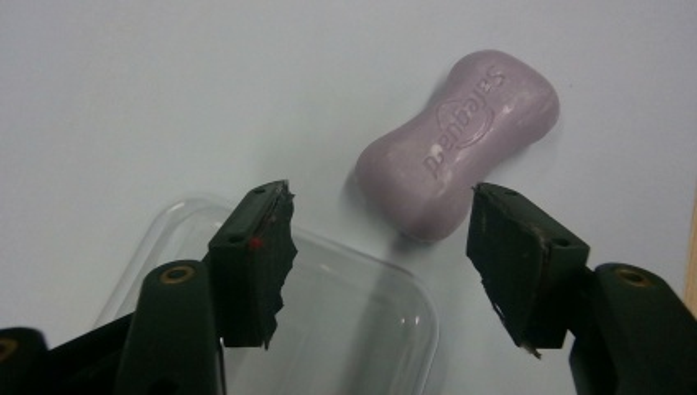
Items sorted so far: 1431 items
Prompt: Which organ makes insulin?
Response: The pancreas

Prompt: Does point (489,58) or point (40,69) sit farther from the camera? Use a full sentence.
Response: Comparing how far point (489,58) and point (40,69) are from the camera, the farther is point (40,69).

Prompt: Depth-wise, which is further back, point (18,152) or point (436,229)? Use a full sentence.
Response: Of the pair point (18,152) and point (436,229), the one farther out is point (18,152).

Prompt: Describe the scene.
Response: A pale purple, pinched-waist bar of soap with raised lettering lies on a white surface. A clear plastic container with rounded corners sits near it, partly out of frame. Two dark gripper fingers reach in from the lower left and right.

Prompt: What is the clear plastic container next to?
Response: The clear plastic container is next to a bar of soap on a white surface.

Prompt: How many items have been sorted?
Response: 1431 items

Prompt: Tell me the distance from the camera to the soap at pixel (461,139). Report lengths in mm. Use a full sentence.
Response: From where the picture was taken, the soap at pixel (461,139) is about 141 millimetres away.

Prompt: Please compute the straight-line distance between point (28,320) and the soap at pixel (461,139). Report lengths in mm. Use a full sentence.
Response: Point (28,320) and the soap at pixel (461,139) sit about 219 millimetres from each other.

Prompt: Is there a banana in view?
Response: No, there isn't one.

